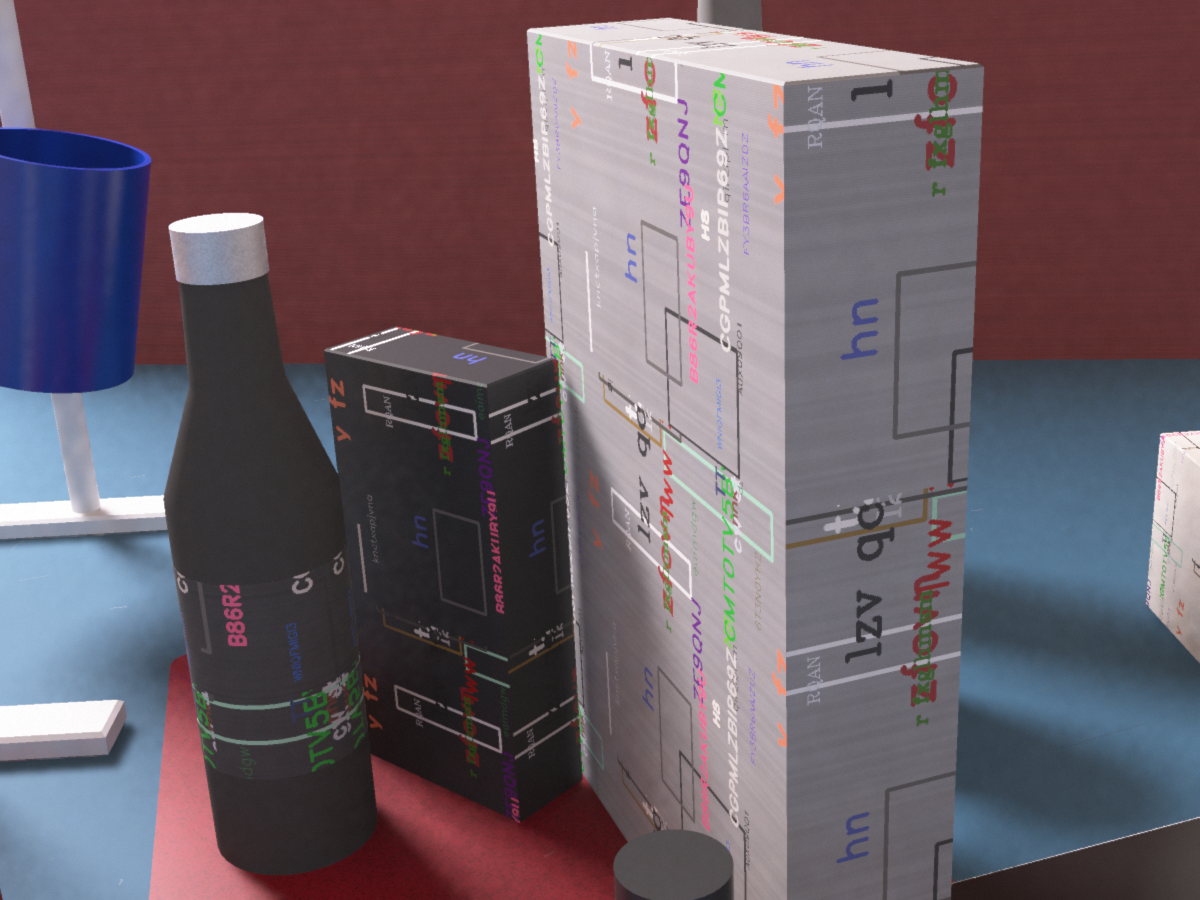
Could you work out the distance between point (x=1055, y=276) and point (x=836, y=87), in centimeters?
about 76.7 centimetres
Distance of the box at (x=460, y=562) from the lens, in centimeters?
about 54.4 centimetres
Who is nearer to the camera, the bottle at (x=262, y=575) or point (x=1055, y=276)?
the bottle at (x=262, y=575)
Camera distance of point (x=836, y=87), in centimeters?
about 34.5 centimetres
